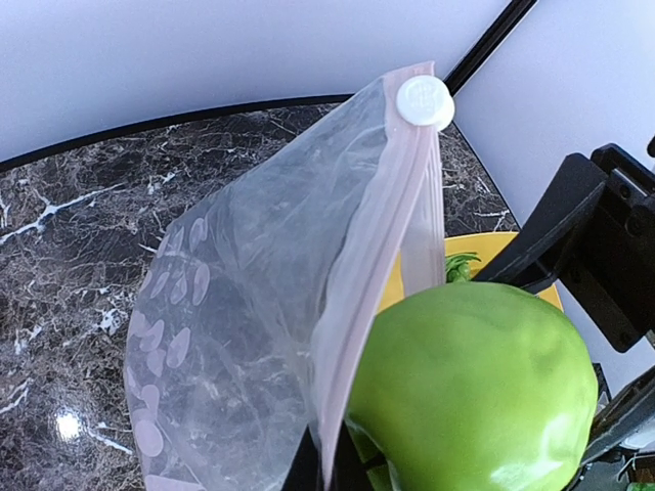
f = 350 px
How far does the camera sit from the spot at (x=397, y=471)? Approximately 6.8 cm.
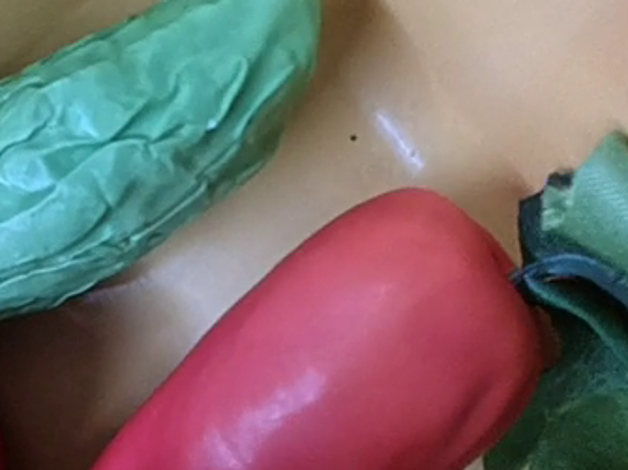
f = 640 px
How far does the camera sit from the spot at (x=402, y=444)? Approximately 8.5 cm.
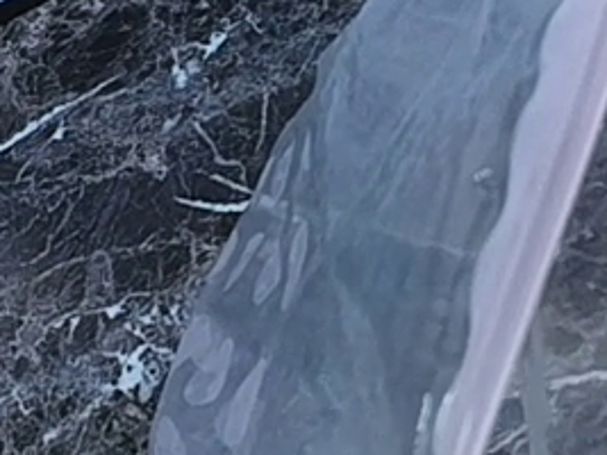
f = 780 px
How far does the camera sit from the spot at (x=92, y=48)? Approximately 45.5 cm.
